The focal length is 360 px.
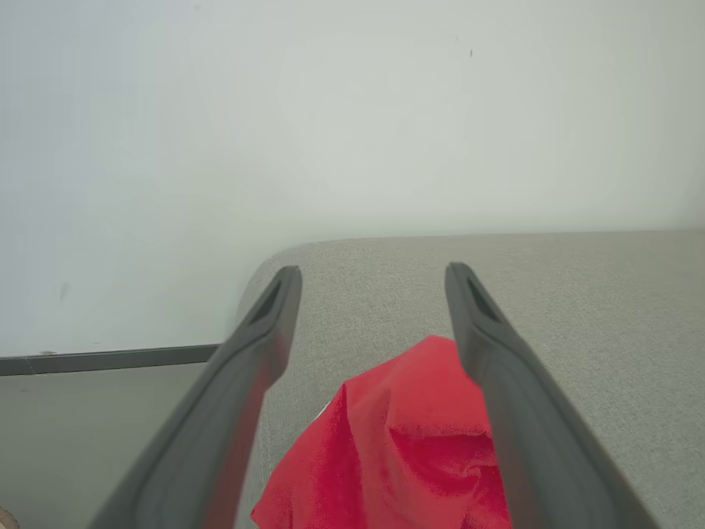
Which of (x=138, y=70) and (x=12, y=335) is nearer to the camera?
(x=138, y=70)

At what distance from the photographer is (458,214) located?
1.925ft

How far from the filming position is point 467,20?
41.1 centimetres

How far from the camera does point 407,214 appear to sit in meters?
0.578

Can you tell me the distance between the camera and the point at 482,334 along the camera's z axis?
8.0 centimetres

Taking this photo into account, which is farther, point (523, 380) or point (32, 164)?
point (32, 164)

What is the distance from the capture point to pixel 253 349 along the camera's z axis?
0.077 m

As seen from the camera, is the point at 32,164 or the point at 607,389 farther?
the point at 32,164

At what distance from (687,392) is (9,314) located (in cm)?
97.8

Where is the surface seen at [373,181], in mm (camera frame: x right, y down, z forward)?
(33, -124, 535)

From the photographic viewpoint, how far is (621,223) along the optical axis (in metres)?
0.635

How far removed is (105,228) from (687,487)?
726 millimetres

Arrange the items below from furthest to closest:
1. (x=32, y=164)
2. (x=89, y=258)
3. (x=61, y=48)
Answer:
1. (x=89, y=258)
2. (x=32, y=164)
3. (x=61, y=48)

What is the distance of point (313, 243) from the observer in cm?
54.3

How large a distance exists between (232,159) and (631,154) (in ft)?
1.968

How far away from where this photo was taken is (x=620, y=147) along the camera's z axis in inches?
21.08

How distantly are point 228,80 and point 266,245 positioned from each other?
0.246 metres

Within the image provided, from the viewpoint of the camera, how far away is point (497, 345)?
0.076 metres

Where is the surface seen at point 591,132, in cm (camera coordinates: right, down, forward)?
(35.1, -19.3, 51.5)

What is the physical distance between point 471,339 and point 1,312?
0.837m

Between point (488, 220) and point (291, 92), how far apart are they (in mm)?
368

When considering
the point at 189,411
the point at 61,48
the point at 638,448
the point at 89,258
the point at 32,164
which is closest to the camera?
the point at 189,411

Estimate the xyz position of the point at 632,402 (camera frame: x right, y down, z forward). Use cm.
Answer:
(26.5, 13.1, 33.0)
